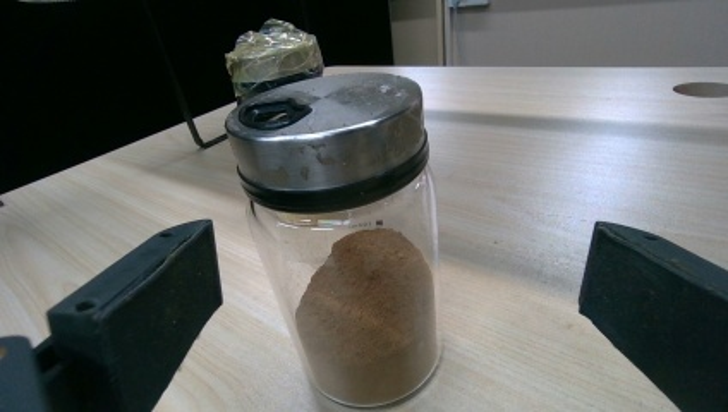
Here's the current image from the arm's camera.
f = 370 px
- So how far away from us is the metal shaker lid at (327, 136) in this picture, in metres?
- Estimated at 0.083 metres.
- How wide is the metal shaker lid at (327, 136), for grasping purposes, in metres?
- I'd say 0.048 metres.
